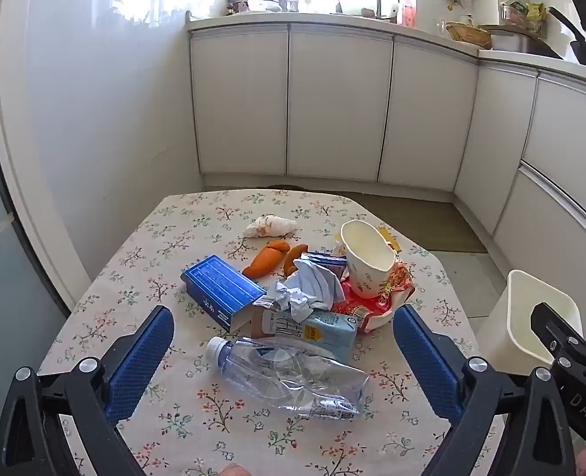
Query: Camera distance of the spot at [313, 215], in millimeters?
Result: 549
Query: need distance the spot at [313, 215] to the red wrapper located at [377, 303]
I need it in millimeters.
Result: 264
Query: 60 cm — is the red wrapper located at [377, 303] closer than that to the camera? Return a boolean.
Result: True
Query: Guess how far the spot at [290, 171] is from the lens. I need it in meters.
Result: 1.150
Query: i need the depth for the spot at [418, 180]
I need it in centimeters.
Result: 112.4
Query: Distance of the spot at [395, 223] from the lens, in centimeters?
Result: 103.5
